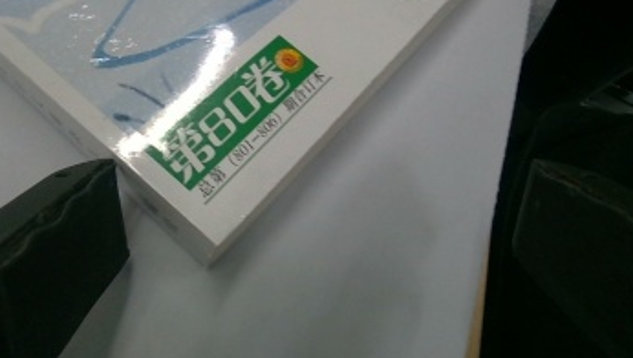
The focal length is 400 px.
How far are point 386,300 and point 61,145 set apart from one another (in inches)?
4.27

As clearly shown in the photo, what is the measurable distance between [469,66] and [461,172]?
1.81 inches

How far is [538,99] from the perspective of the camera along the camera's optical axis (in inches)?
14.90

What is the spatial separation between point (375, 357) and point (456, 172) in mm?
68

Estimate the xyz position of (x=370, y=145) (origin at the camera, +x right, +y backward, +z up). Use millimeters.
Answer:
(18, -138, 12)

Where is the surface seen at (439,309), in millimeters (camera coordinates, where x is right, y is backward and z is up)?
(39, -127, -41)

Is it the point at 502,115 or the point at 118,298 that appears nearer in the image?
the point at 118,298

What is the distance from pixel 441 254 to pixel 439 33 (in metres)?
0.089

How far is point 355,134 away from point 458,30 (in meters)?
0.069

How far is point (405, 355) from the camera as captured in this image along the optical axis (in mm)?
119

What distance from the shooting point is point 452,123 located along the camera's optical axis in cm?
14.9

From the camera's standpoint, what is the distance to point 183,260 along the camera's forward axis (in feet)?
0.362

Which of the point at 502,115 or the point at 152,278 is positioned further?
the point at 502,115

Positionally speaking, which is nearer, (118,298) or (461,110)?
(118,298)

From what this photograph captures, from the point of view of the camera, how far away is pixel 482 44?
0.165 m

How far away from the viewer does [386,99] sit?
0.476 ft

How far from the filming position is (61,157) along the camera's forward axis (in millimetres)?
112

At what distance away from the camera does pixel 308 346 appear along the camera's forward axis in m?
0.113

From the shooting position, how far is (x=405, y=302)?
0.124 meters

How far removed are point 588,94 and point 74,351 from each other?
416 millimetres

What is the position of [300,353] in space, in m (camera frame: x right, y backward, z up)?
(-0.005, -0.111, -0.049)
